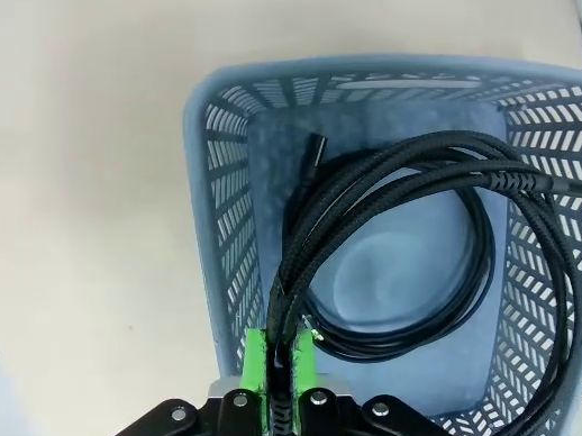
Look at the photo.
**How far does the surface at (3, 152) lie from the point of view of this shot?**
About 29.2 cm

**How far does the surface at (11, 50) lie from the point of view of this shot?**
About 27.1 cm

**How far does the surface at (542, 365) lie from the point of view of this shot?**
About 24.2 cm

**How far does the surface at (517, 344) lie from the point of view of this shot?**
About 28.2 cm

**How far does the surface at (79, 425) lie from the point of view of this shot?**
About 35.6 cm

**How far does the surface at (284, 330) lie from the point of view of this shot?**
About 13.7 cm

